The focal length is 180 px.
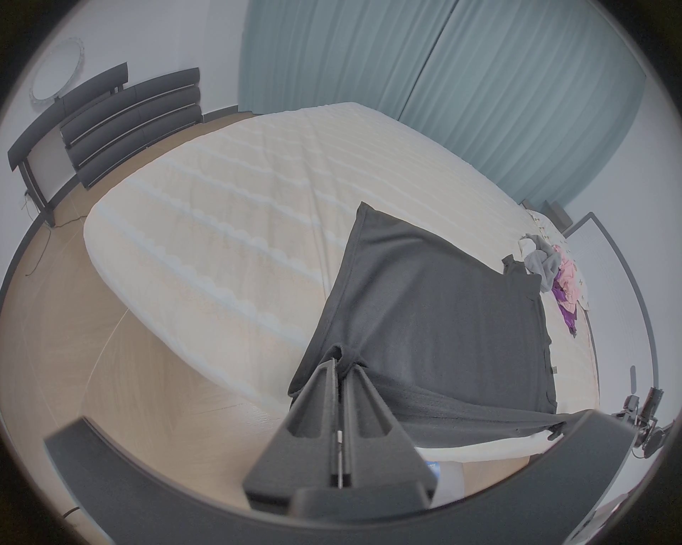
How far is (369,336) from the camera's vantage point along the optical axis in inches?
7.86

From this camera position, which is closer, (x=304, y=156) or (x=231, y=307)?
(x=231, y=307)

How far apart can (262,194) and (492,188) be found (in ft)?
4.08

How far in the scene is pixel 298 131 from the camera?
0.44 metres

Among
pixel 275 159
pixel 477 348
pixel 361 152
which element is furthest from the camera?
pixel 361 152

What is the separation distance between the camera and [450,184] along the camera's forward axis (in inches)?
21.74

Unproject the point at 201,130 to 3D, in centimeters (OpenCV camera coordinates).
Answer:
(-131.2, -134.2, 120.2)

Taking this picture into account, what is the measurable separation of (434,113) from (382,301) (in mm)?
1588

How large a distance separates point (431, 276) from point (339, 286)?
0.16m

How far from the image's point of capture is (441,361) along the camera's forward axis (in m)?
0.21

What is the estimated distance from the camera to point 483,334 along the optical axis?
0.25 m

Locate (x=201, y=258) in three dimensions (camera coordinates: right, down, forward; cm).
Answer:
(-16.7, -1.7, 19.1)

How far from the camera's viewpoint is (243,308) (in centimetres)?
18.0

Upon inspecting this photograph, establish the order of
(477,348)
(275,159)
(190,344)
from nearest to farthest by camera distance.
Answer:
1. (190,344)
2. (477,348)
3. (275,159)

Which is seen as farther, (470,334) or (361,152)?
(361,152)

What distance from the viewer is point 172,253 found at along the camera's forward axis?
0.18 metres

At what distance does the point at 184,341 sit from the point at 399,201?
17.06 inches

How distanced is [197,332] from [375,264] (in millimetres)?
234

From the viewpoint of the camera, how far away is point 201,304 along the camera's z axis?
16.9 cm

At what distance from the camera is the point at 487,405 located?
17.5 centimetres

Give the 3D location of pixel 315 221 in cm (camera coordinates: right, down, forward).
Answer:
(-3.6, -7.5, 26.8)

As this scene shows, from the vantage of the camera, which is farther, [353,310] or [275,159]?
[275,159]

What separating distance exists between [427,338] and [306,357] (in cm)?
15.5
